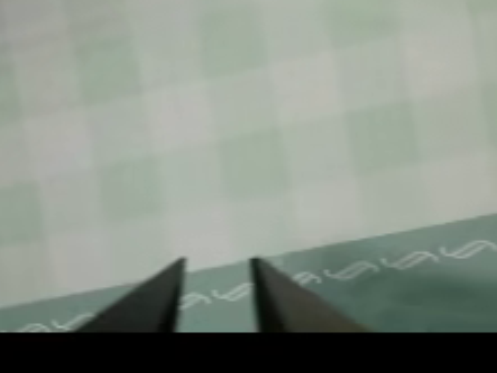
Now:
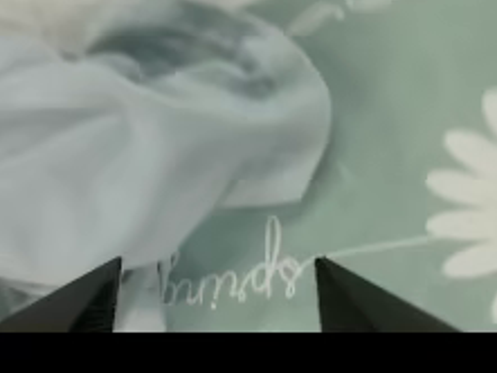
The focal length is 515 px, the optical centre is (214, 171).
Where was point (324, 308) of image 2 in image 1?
on the gripper
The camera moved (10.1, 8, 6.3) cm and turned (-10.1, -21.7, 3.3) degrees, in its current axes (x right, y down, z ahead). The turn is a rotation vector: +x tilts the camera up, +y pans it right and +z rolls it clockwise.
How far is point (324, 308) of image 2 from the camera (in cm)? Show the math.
In image 1: it moves with the camera, so can't triangulate
Estimated depth ≈ 18.5 cm
